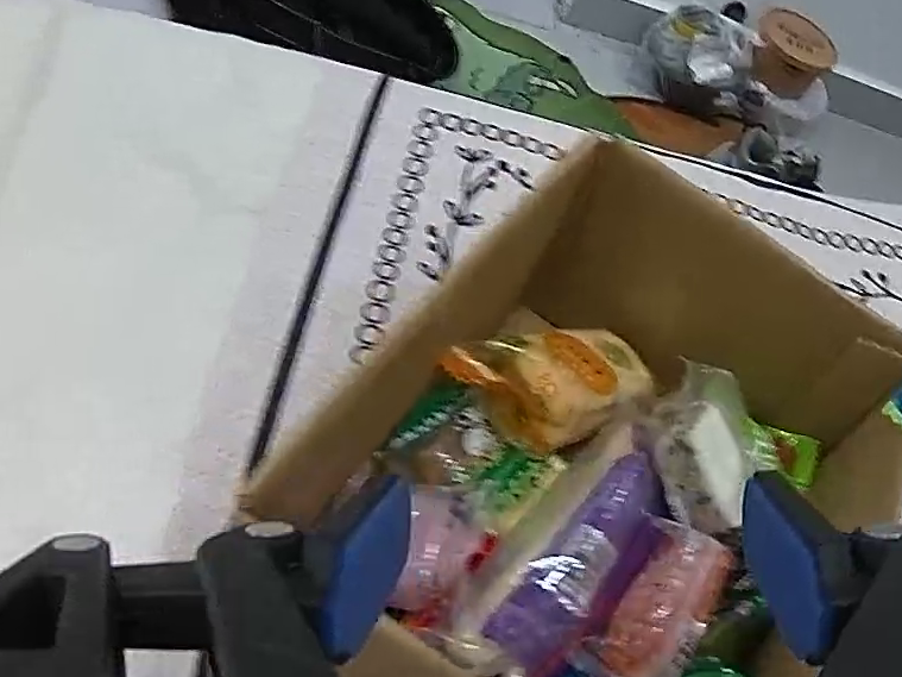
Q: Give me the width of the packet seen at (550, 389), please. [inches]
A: 1.6 inches
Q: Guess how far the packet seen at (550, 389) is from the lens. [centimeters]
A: 29.3 centimeters
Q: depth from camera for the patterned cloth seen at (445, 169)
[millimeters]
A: 430 millimeters
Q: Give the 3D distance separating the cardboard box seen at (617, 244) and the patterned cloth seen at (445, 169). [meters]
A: 0.123 meters
